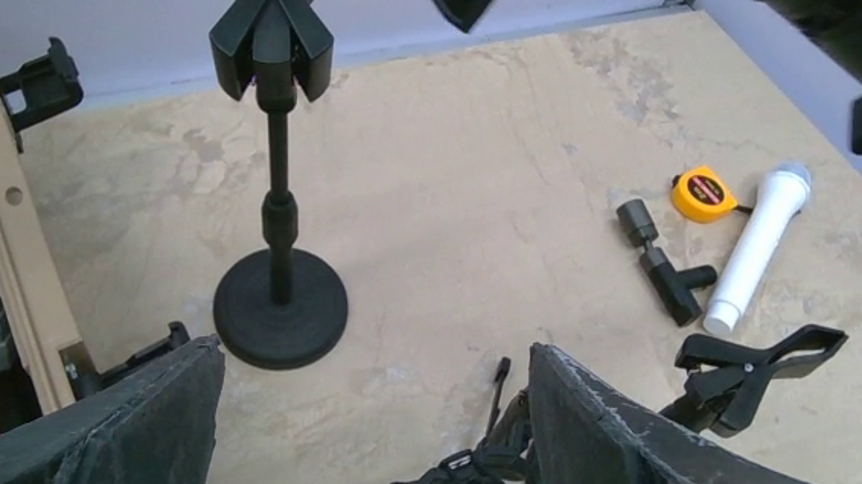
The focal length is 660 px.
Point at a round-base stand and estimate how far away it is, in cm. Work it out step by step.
Pixel: (279, 337)
Endpoints: (213, 309), (347, 309)
Size in pixels = 347 - 213 = 134 px
Real size ≈ 10.7 cm
Distance = focal length * real size / size in pixels = 660 * 10.7 / 134 = 52.7 cm
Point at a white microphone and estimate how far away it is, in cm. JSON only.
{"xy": [785, 187], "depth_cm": 66.4}
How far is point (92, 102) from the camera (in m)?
0.641
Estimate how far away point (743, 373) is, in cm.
32.1
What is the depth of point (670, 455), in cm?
8.3
